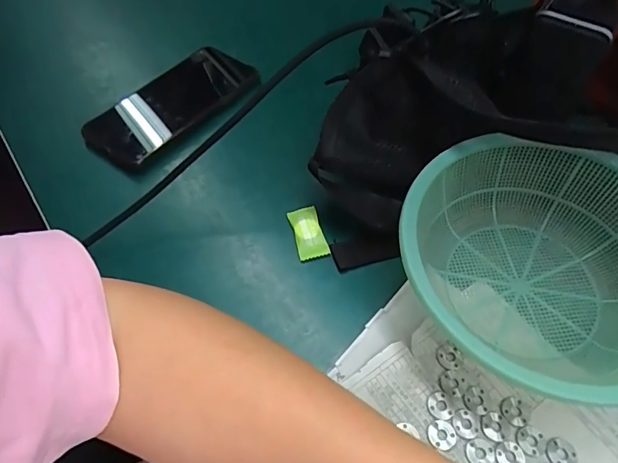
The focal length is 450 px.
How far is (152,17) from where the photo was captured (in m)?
0.532

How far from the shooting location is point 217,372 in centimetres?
22.5

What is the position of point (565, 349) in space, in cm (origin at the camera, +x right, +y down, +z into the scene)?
(17.3, 7.9, 30.6)

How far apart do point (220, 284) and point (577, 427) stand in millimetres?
254

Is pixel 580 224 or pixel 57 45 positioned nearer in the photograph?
pixel 580 224

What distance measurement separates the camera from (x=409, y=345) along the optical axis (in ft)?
0.998

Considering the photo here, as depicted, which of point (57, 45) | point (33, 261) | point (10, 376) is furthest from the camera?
point (57, 45)

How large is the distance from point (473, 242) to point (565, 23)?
0.161 metres

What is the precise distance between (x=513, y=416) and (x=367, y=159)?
19.8cm

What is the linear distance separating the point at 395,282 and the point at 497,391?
0.316ft

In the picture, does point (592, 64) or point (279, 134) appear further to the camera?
point (279, 134)

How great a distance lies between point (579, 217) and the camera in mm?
347

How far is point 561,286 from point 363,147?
0.177 m

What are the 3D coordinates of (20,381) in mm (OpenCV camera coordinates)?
(-123, 64, 194)

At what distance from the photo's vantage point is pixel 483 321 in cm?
31.3

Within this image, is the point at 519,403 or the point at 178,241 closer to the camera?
the point at 519,403

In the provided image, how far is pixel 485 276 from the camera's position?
0.337 metres

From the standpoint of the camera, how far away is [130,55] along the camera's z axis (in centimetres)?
67.3

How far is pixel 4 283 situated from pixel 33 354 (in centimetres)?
3.6

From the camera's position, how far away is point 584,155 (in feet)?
1.059

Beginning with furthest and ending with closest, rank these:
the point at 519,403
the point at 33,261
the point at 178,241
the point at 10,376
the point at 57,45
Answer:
1. the point at 57,45
2. the point at 178,241
3. the point at 519,403
4. the point at 33,261
5. the point at 10,376

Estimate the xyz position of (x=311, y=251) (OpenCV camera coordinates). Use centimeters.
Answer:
(0.2, 1.5, 34.9)

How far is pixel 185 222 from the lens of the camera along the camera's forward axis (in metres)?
0.388
